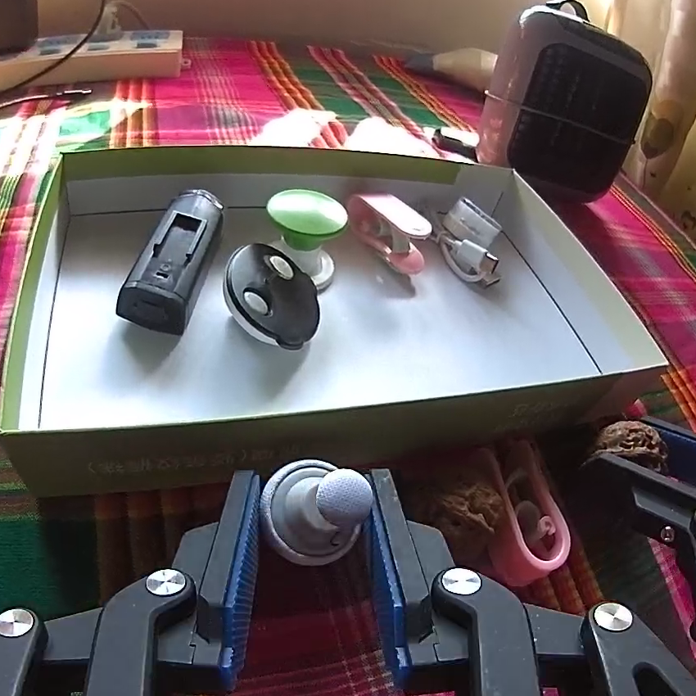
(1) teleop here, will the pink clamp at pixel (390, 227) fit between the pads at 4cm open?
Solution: yes
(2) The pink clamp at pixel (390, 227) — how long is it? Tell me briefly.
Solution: Around 4.4cm long.
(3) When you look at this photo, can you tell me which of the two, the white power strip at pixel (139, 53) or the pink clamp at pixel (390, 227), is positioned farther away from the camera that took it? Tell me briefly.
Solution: That would be the white power strip.
